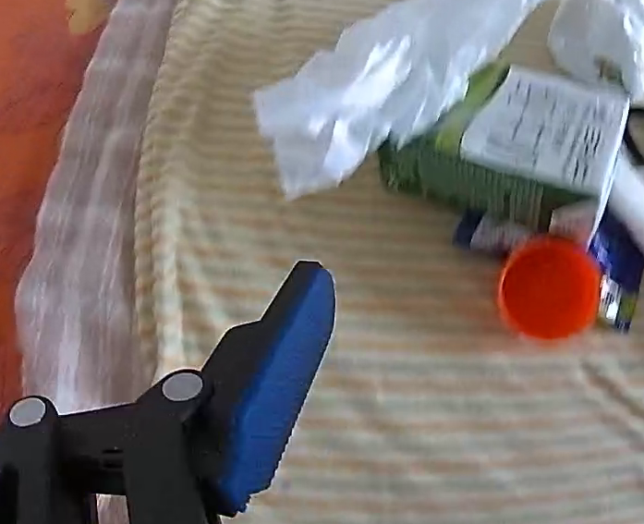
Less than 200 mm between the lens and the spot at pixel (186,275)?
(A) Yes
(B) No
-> B
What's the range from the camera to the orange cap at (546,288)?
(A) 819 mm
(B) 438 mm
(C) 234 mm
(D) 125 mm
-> C
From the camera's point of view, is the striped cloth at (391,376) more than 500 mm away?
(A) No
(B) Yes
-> A
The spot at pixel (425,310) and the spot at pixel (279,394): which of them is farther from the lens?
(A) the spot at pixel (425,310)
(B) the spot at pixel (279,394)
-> A
